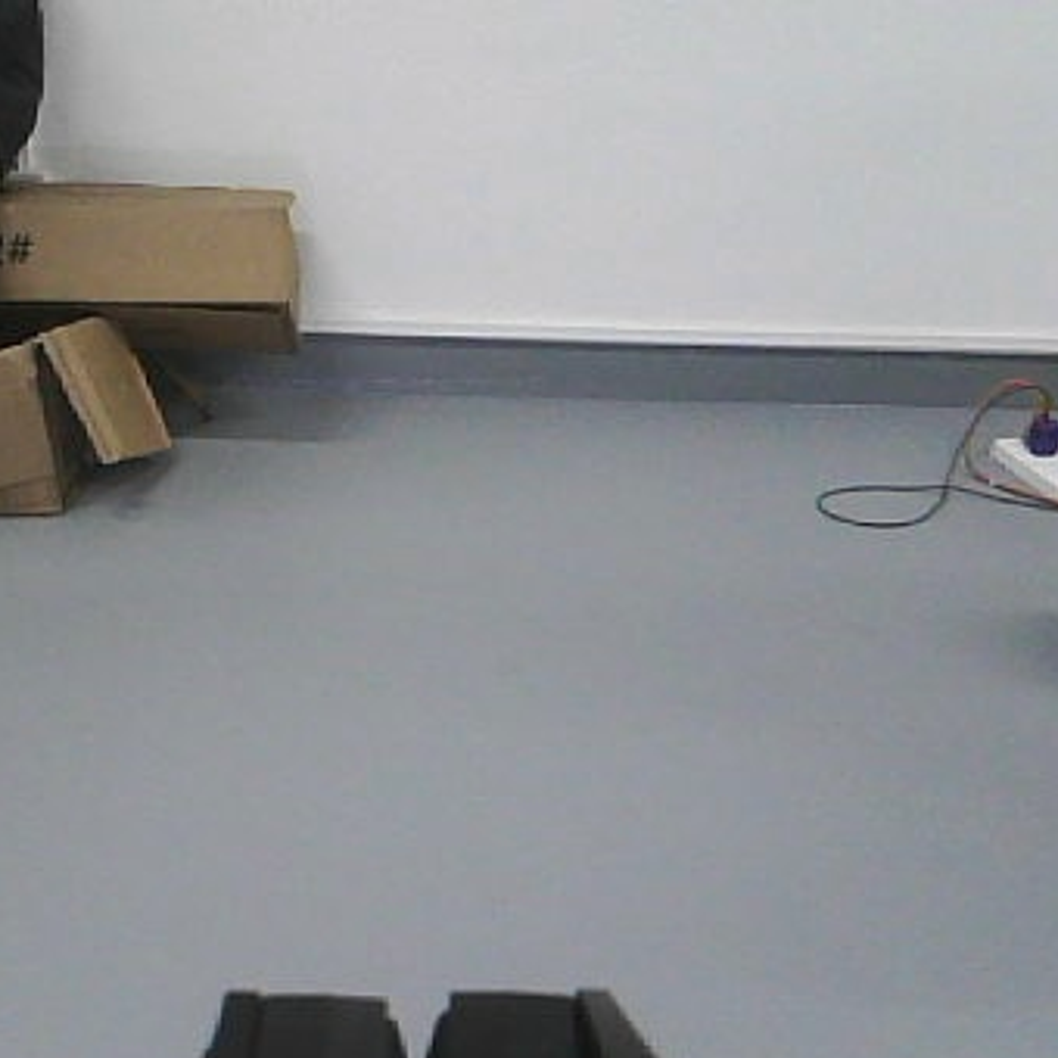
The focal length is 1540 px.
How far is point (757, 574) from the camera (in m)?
2.200
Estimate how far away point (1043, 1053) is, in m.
1.393
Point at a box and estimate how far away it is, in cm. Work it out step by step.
Location: (191, 266)
Edges: (134, 342), (139, 187)
Span in the image = √((139 − 134)² + (342 − 187)²) = 155 px
Real span ≈ 24.0 cm
Depth = focal length × real span ÷ span in the image = 1540 × 24.0 ÷ 155 = 238.5 cm
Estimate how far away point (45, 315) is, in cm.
242.2
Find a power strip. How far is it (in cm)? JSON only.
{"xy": [1043, 474], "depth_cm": 245.3}
